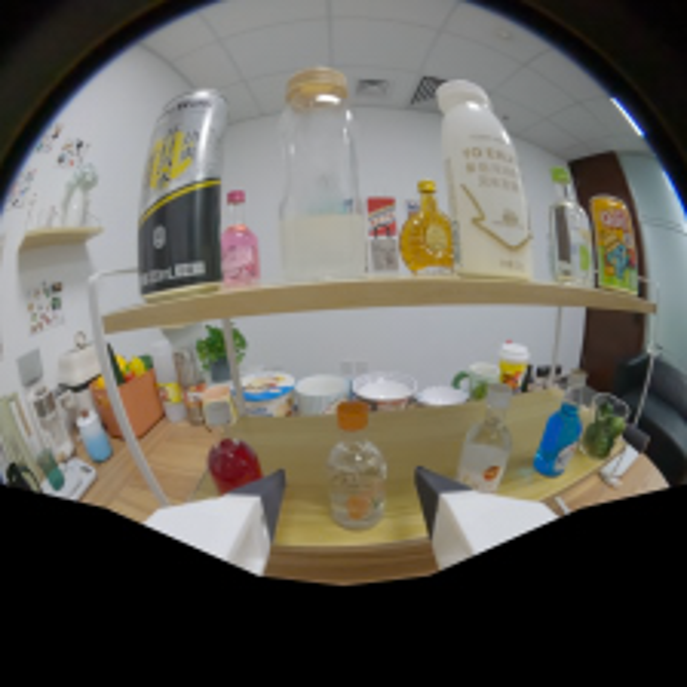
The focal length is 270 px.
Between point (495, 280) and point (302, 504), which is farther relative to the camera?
point (302, 504)

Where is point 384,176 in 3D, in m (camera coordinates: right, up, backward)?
(0.310, 1.273, -1.710)

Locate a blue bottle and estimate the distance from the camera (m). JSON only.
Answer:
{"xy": [559, 437], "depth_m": 0.161}

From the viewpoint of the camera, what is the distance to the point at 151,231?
10.5 cm

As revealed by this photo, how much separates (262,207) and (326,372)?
1384 millimetres

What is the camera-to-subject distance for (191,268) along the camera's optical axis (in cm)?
12.0

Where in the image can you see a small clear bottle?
[357, 479]

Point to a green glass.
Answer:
[602, 430]

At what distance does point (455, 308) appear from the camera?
197.3cm

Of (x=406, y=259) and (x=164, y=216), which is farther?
(x=406, y=259)

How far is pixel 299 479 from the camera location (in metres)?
0.220

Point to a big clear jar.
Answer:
[323,176]

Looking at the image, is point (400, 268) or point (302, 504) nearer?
point (302, 504)

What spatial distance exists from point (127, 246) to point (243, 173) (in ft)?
4.198

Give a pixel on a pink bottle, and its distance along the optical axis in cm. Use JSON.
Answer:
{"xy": [240, 237], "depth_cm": 22.1}

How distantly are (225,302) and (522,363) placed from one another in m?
0.693

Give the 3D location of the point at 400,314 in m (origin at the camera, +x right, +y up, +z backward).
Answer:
(0.426, 0.234, -1.982)

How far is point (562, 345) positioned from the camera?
6.786 feet

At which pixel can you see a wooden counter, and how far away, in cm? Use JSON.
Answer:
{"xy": [308, 446], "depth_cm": 27.2}

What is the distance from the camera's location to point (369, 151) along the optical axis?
5.425ft

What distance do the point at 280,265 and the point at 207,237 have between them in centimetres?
187.2

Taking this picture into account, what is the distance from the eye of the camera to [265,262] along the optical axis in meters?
1.868

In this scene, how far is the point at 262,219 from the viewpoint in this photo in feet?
5.850
